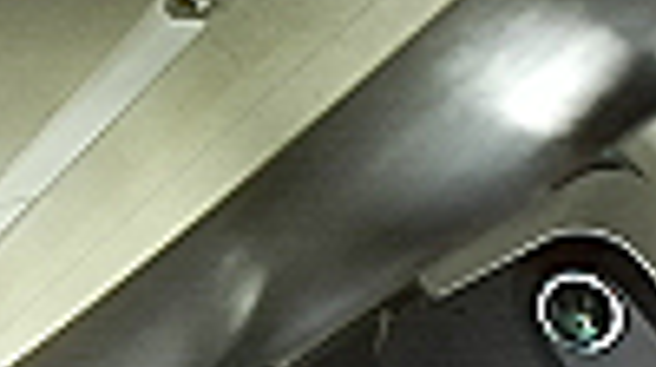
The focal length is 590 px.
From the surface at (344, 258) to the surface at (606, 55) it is 5.0 centimetres.
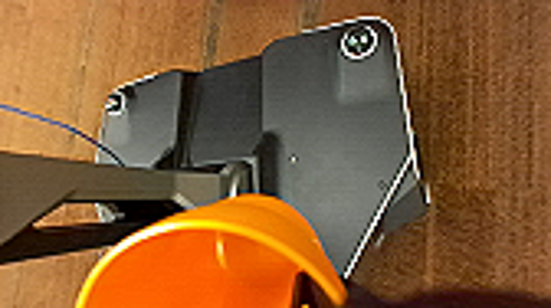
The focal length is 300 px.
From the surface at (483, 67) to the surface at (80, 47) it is 136.4 centimetres.
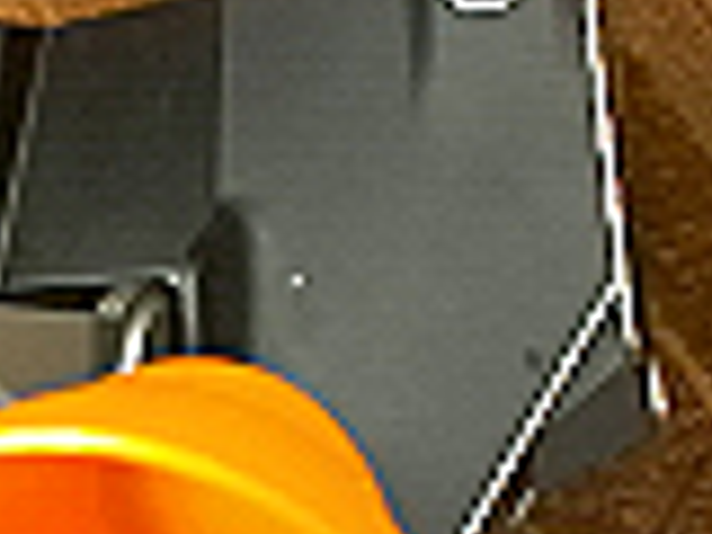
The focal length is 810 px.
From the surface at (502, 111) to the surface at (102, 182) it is 27.0 centimetres.
